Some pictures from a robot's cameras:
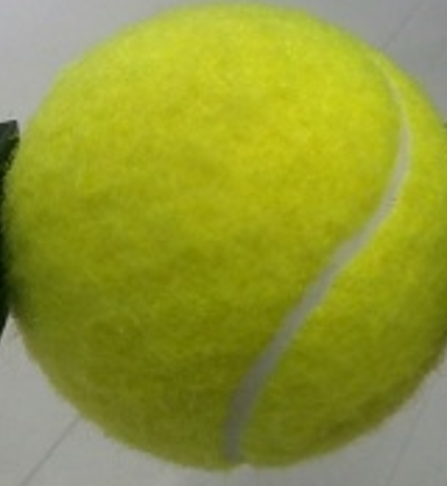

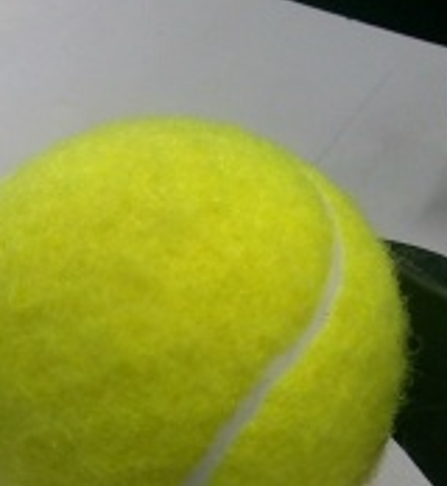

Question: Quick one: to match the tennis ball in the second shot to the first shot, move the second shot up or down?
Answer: Up.

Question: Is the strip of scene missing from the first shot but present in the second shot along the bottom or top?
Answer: Top.

